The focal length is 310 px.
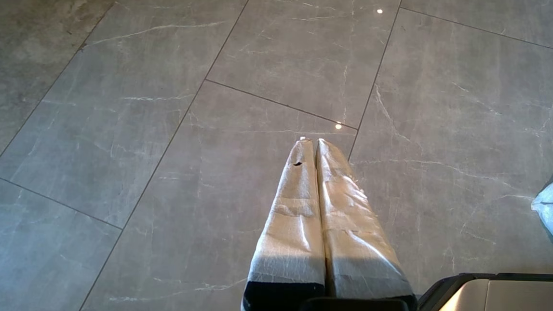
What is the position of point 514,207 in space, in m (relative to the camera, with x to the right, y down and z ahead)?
(0.525, 0.115, 0.671)

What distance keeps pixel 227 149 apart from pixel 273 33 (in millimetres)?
362

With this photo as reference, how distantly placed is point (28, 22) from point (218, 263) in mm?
889

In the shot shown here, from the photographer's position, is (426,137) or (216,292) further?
(426,137)

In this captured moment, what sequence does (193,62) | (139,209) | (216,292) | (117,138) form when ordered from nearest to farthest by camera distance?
(216,292) < (139,209) < (117,138) < (193,62)

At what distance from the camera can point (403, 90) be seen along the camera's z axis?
31.19 inches

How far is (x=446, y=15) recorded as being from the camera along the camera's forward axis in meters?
0.878

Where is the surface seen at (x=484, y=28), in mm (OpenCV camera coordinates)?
(575, -350, 856)

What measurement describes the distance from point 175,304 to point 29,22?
90.1cm

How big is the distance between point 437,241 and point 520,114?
0.399 m

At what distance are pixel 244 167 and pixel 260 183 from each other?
57mm

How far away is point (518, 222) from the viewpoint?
660mm

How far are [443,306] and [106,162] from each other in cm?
73.8

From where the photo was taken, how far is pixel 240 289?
0.632 meters

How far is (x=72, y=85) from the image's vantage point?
83.6 cm

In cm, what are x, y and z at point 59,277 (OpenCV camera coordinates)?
(-45.9, 25.8, 65.8)

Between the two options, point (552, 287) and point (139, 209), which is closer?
point (552, 287)

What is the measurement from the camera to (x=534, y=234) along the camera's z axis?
2.129ft

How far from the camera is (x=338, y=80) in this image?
2.660 feet

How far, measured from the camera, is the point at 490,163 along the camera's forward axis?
71.2cm

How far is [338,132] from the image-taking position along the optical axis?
756 mm

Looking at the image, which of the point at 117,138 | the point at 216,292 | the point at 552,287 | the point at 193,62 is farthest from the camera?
the point at 193,62
